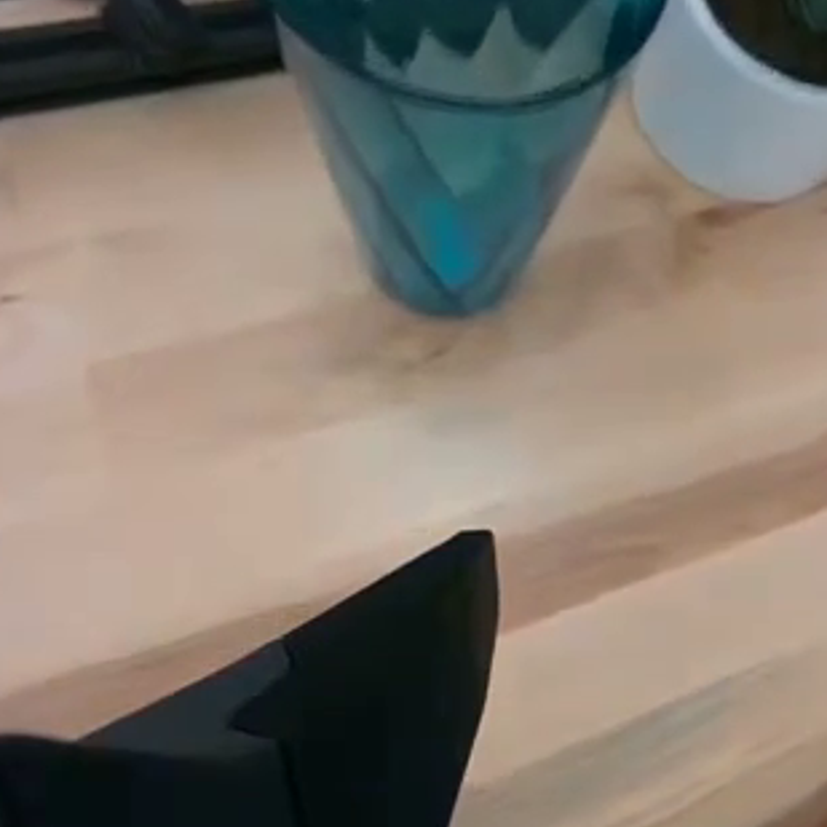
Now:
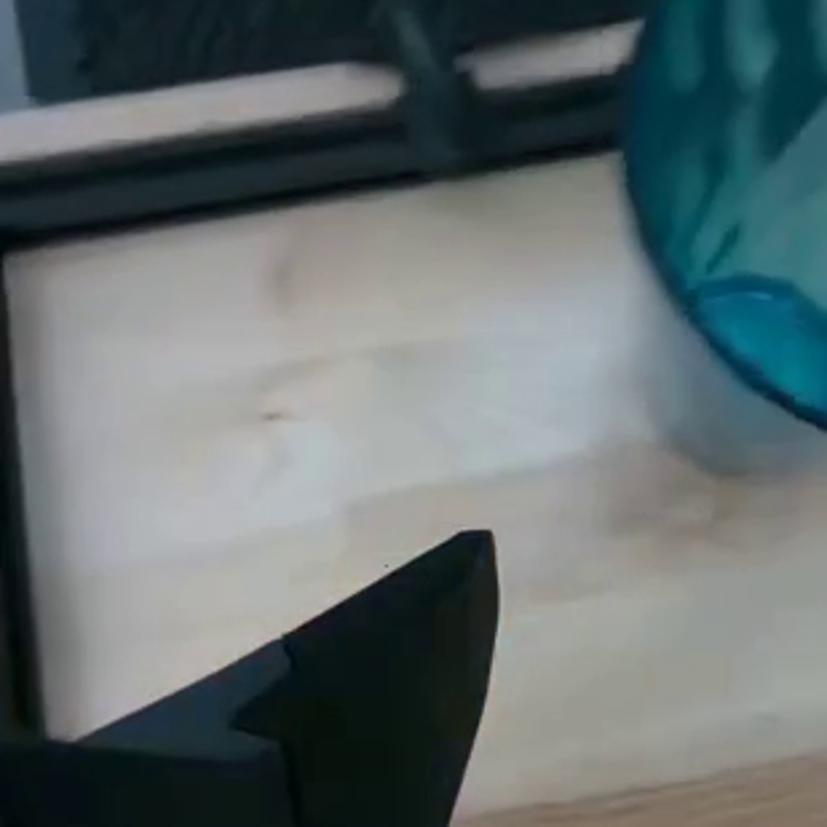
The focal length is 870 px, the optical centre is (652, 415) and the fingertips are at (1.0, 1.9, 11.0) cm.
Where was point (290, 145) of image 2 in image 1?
[3, 52]
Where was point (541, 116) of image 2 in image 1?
[242, 25]
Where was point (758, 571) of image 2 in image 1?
[475, 390]
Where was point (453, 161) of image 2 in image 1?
[164, 62]
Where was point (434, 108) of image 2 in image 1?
[138, 14]
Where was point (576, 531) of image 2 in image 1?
[310, 374]
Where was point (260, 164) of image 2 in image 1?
out of view
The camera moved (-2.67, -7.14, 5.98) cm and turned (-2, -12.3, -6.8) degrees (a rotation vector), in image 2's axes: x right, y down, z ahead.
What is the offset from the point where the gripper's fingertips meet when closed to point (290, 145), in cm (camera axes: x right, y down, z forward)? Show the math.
Same point in image 1: (3, 52)
Lens distortion: small
Without the rotation = (3, 52) rotated by (2, 12.3, 6.8) degrees = (291, 4)
Disparity in y = 4 - 145 = -141 px
Pixels from centre = 4 - 415 = -411 px
Depth = (focal length * move down - pixels from centre * move ahead) / disparity = (870 * (-7.14) - (-411) * 5.98) / (-141) = (-6211.8 - (-2457.78)) / (-141) = -3754.02 / (-141) = 26.6 cm
Right of the camera = (x - centre x) * depth / focal length = (290 - 652) * 26.6 / 870 = -11.1 cm
Down from the camera = (y - centre y) * depth / focal length = (145 - 415) * 26.6 / 870 = -8.3 cm
Offset = (right, down, depth) - fingertips = (-11.1, -8.3, 26.6) - (1.0, 1.9, 11.0) = (-12.1, -10.2, 15.6) cm
Is that point where the fingertips would close? no
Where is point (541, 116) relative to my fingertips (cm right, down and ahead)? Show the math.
Same point in image 1: (242, 25)
Lens distortion: small
Without the rotation = (242, 25) rotated by (2, 12.3, 6.8) degrees = (494, -17)
Disparity in y = -17 - 116 = -133 px
Pixels from centre = -17 - 415 = -432 px
Depth = (focal length * move down - pixels from centre * move ahead) / disparity = (870 * (-7.14) - (-432) * 5.98) / (-133) = (-6211.8 - (-2583.36)) / (-133) = -3628.44 / (-133) = 27.3 cm
Right of the camera = (x - centre x) * depth / focal length = (541 - 652) * 27.3 / 870 = -3.5 cm
Down from the camera = (y - centre y) * depth / focal length = (116 - 415) * 27.3 / 870 = -9.4 cm
Offset = (right, down, depth) - fingertips = (-3.5, -9.4, 27.3) - (1.0, 1.9, 11.0) = (-4.5, -11.3, 16.3) cm
Is that point where the fingertips would close? no
